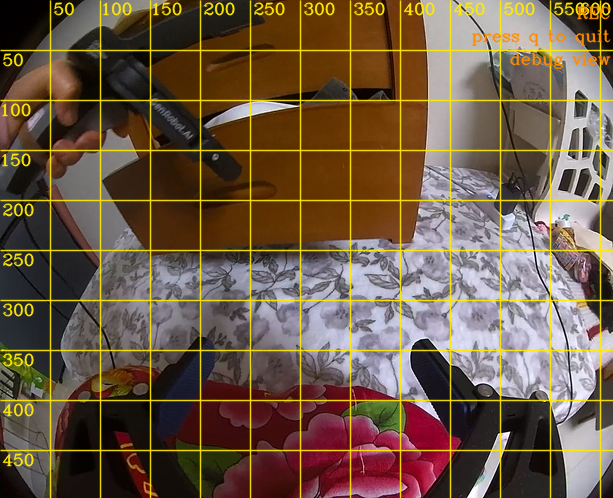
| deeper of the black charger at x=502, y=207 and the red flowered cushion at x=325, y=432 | The black charger. |
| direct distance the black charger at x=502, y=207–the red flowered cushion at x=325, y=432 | 55 cm. |
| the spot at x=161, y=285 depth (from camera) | 44 cm. |
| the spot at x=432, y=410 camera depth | 23 cm. |
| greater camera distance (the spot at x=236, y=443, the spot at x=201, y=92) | The spot at x=201, y=92. |
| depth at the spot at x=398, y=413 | 14 cm. |
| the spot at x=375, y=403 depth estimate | 15 cm. |
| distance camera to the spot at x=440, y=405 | 8 cm. |
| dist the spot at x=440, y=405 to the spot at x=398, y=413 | 8 cm. |
